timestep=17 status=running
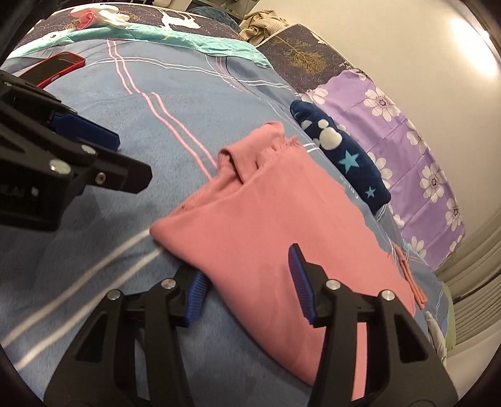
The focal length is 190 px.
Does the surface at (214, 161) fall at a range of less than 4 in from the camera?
no
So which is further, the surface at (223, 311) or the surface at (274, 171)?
surface at (274, 171)
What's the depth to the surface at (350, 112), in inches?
35.9
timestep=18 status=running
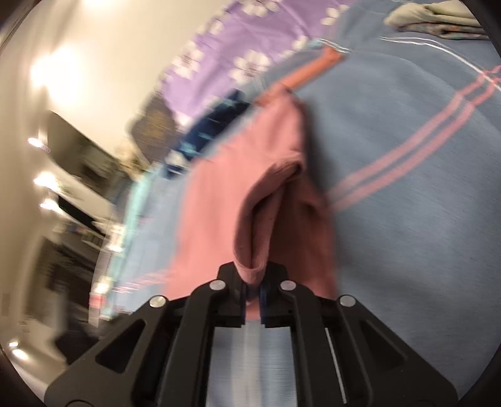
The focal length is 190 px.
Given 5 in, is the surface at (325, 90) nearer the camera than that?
no
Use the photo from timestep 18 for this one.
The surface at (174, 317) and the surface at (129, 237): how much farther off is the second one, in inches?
27.5
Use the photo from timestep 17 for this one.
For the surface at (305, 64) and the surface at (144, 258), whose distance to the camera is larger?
surface at (305, 64)
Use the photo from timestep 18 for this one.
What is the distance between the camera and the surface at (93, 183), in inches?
113.4
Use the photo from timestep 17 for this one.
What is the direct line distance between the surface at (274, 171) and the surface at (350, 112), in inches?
39.7
